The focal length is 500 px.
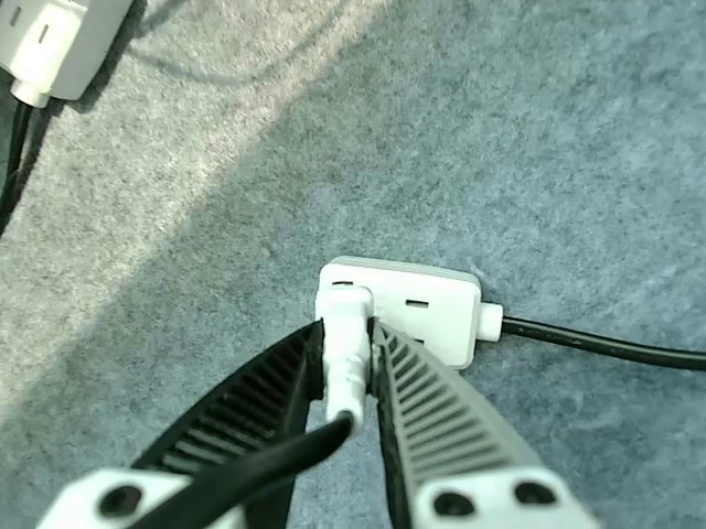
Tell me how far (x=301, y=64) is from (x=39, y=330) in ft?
0.493

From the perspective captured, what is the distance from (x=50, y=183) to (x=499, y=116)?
0.170m

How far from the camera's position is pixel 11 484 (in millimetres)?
210

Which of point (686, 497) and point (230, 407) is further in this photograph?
point (686, 497)

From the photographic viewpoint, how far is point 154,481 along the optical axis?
75 millimetres

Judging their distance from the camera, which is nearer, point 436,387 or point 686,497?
point 436,387

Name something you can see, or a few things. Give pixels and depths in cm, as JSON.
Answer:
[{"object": "white outlet socket", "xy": [426, 314], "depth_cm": 16.1}, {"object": "white two-prong plug", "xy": [344, 358], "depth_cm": 12.5}]

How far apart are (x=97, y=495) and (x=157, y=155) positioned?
0.455ft

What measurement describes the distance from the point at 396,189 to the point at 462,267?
3.5cm

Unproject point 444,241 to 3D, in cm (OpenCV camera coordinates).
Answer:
(3.1, -0.9, 16.8)

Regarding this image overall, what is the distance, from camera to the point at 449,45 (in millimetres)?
164

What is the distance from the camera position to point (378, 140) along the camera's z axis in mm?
167

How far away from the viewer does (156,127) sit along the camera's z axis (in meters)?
0.183

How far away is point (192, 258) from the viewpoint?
18.5 centimetres

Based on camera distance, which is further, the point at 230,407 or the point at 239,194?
the point at 239,194

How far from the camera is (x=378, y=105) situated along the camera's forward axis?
0.546ft

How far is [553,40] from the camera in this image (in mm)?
158

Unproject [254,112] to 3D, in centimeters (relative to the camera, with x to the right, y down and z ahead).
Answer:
(-3.4, -5.4, 17.4)
